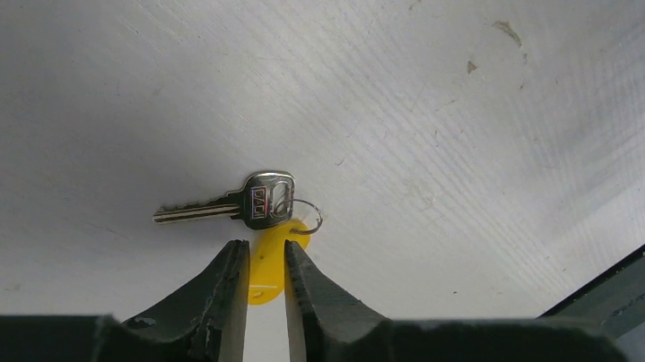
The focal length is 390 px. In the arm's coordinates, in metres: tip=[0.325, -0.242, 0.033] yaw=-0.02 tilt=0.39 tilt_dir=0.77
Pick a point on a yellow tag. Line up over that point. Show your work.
Yellow tag: pixel (265, 271)
Where the gripper would land: (260, 235)
Gap right in the picture: about 0.002 m
Gap up in the picture: about -0.019 m
Picture right, in the arm's axes = (cos(yaw), sin(yaw)) = (cos(-0.02), sin(-0.02)) = (1.000, -0.020)
Picture up, in the arm's axes = (-sin(yaw), cos(yaw)) = (0.020, 1.000)
Move = gap right * picture right + gap up * picture up = 0.002 * (1.000, -0.020) + (-0.019) * (0.020, 1.000) = (0.002, -0.019) m
Goal = tip + move = (0.325, -0.242) + (0.002, -0.019) = (0.327, -0.261) m
Distance to move = sqrt(0.002^2 + (-0.019)^2) = 0.019 m
Lined up before moving (within 0.02 m)? 0.019 < 0.02, so yes
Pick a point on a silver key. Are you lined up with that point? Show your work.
Silver key: pixel (252, 204)
Where the gripper would land: (260, 235)
Gap right in the picture: about -0.002 m
Gap up in the picture: about 0.016 m
Picture right, in the arm's axes = (cos(yaw), sin(yaw)) = (cos(-0.02), sin(-0.02)) = (1.000, -0.020)
Picture up, in the arm's axes = (-sin(yaw), cos(yaw)) = (0.020, 1.000)
Move = gap right * picture right + gap up * picture up = -0.002 * (1.000, -0.020) + 0.016 * (0.020, 1.000) = (-0.002, 0.016) m
Goal = tip + move = (0.325, -0.242) + (-0.002, 0.016) = (0.323, -0.226) m
Distance to move = sqrt((-0.002)^2 + 0.016^2) = 0.016 m
Lined up (within 0.02 m)? 0.016 < 0.02, so yes
